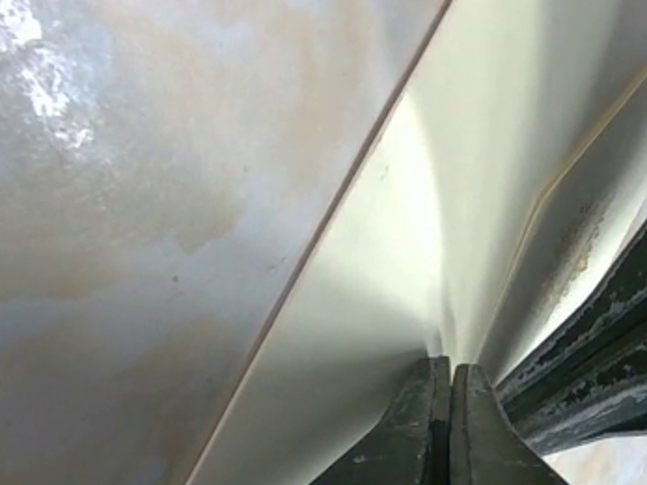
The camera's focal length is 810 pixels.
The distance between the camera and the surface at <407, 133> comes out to 0.119 metres.
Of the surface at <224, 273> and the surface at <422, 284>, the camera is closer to the surface at <224, 273>.
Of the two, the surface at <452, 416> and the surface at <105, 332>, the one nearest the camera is the surface at <105, 332>.
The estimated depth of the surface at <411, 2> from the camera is 0.110 metres.
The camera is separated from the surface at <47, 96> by 0.079 metres.
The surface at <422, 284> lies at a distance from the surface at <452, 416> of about 0.029 metres.
